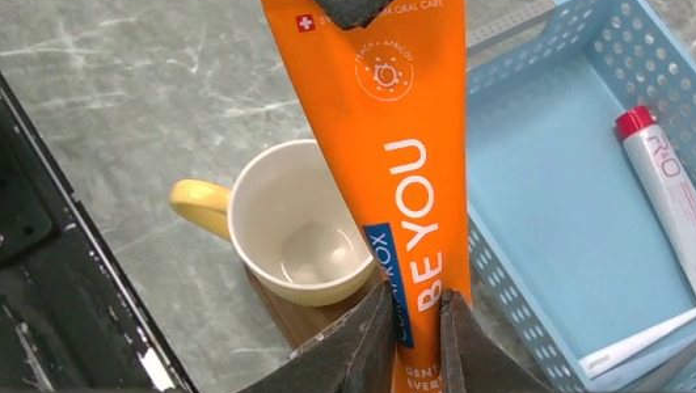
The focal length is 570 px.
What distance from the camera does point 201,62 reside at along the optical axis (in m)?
0.476

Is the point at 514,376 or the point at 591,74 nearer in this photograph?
the point at 514,376

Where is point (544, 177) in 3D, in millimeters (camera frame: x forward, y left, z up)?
(439, -157, 16)

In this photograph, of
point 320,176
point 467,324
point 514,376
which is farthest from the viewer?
point 320,176

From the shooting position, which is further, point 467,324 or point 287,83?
point 287,83

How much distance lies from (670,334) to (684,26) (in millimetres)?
291

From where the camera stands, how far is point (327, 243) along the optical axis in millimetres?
388

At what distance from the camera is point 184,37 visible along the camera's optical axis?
48.4cm

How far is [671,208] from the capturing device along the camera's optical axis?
0.407m

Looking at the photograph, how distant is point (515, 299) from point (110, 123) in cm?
32.3

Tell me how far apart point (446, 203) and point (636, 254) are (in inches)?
13.78

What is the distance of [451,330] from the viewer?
10.6 centimetres

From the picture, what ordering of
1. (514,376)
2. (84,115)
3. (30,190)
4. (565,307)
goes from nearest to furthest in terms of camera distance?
1. (514,376)
2. (565,307)
3. (30,190)
4. (84,115)

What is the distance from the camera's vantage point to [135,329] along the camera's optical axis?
0.403m

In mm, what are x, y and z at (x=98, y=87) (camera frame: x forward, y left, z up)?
(469, 185, 82)

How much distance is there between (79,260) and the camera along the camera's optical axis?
1.378 feet

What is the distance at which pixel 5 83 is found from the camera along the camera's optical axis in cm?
47.0

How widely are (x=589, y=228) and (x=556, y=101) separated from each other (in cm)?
11.4

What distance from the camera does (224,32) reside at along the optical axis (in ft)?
1.596

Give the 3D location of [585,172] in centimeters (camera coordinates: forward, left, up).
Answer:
(44.0, -19.2, 2.0)

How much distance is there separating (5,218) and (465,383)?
42.0 centimetres

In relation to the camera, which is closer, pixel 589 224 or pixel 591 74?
pixel 589 224

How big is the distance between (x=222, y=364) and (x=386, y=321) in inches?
11.91
